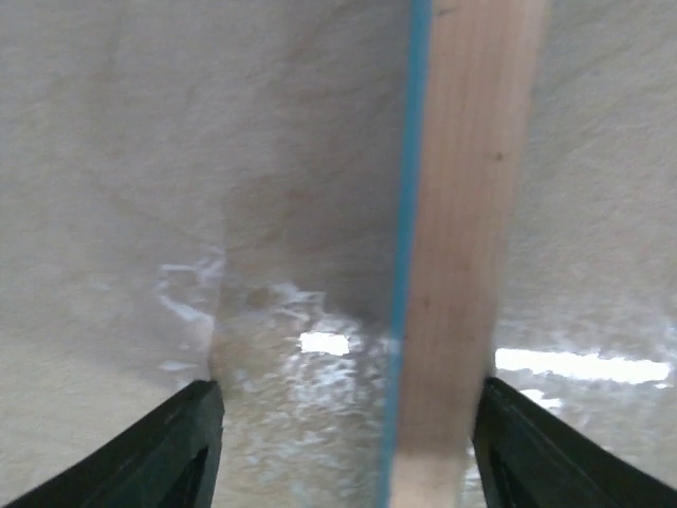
- Depth estimate for the spot at (315, 416), please. In cm, please. No need to be exact.
- 10 cm.
- is the spot at (354, 428) further away than 20 cm from cam
- No.
- Compared with the spot at (441, 22), is the spot at (157, 272) farther from the camera?
- Yes.
- Tell me the distance from the viewpoint to the spot at (57, 228). In cm, please. No need to be exact.
- 8 cm.
- how far the spot at (157, 272) from the spot at (315, 416)
In cm, please. No need to be exact.
- 5 cm.
- If you measured straight from the spot at (57, 228) to the spot at (111, 238) with a ruler, what would you get, in cm? No need to be exact.
- 1 cm.
- What distance is the spot at (227, 120) from the camera at, in cm? No need to be exact.
- 7 cm.
